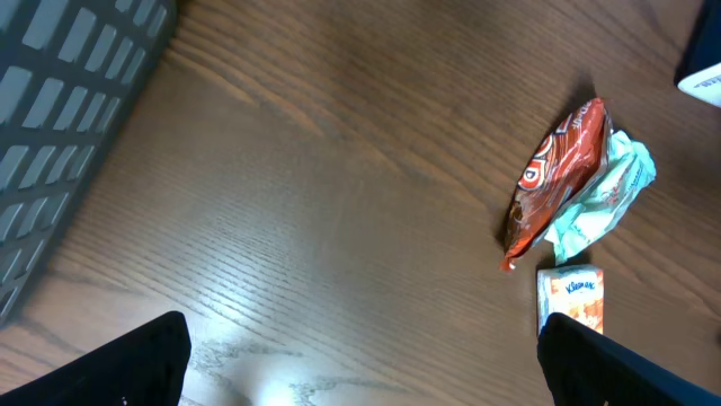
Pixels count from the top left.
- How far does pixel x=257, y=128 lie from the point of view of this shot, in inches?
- 12.0 inches, roughly.
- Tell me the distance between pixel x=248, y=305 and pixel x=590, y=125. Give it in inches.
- About 12.8 inches.
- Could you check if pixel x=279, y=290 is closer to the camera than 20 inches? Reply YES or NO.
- YES
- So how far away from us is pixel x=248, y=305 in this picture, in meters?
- 0.316 meters or so.
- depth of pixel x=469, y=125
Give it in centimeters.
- It's about 32.5 centimeters away.
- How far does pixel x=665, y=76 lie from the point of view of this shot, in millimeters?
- About 344 millimeters.
